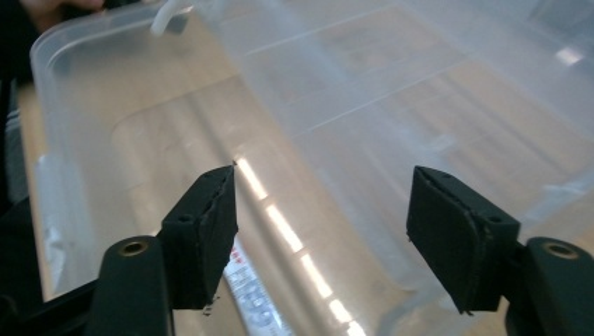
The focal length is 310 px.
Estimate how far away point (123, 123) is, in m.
0.323
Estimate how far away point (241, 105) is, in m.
0.340
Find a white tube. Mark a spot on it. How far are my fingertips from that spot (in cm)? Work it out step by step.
Where the fingertips would meet: pixel (320, 185), depth: about 11.2 cm
White tube: pixel (252, 297), depth: about 22.9 cm
Forward = object depth - fingertip depth = 22.9 - 11.2 = 11.7 cm
Right of the fingertips: about -4.2 cm
Down from the fingertips: about 9.1 cm
Total distance = sqrt(forward^2 + right^2 + down^2) = sqrt(11.7^2 + (-4.2)^2 + 9.1^2) = 15.4 cm
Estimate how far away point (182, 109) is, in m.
0.336
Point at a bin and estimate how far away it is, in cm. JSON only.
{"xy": [90, 126], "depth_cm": 32.0}
